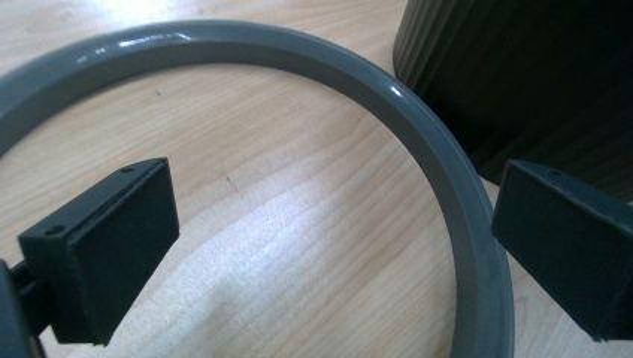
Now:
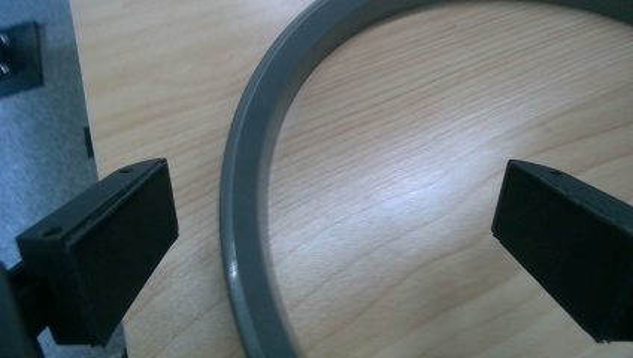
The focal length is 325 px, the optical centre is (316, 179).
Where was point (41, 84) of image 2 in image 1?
out of view
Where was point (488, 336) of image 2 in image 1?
out of view
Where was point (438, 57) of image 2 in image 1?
[139, 125]
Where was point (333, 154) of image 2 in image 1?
[12, 241]
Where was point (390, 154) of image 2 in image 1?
hidden
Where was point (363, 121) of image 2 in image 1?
[52, 201]
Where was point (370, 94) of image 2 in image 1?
[65, 172]
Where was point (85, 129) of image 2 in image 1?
out of view
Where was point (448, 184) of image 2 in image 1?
hidden
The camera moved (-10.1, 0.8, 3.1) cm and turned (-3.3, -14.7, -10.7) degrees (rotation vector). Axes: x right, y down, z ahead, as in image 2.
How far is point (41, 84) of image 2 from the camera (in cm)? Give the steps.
In image 1: out of view, so can't triangulate
Depth by eye: about 96.3 cm
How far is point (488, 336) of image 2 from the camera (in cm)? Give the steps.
In image 1: out of view, so can't triangulate
Depth by eye: about 10.8 cm
